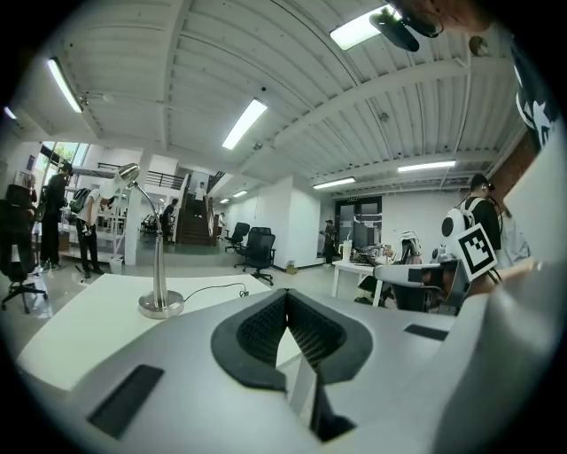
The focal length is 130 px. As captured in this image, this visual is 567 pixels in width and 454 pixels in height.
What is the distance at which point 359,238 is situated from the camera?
1.769m

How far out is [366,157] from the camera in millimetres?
2545

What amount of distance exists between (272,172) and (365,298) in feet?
12.572

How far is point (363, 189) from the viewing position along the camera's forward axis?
419.5 centimetres

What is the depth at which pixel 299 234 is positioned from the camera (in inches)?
154.39

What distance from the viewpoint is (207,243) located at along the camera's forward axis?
189.81 inches

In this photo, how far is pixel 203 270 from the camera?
8.929 ft

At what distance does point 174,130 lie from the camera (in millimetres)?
1913

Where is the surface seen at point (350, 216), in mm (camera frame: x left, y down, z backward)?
(-2574, -320, -4873)

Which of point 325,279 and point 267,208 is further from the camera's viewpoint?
point 267,208

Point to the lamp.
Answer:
(158,267)

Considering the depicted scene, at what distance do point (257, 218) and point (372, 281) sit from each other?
13.101 ft

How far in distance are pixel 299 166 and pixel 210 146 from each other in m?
2.266

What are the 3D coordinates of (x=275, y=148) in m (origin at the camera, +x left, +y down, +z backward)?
(0.158, -1.498, -2.404)

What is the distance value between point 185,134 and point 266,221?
3249mm

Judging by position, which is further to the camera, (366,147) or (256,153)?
(256,153)

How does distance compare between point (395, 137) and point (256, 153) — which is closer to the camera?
point (395, 137)

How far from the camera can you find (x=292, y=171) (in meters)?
3.701
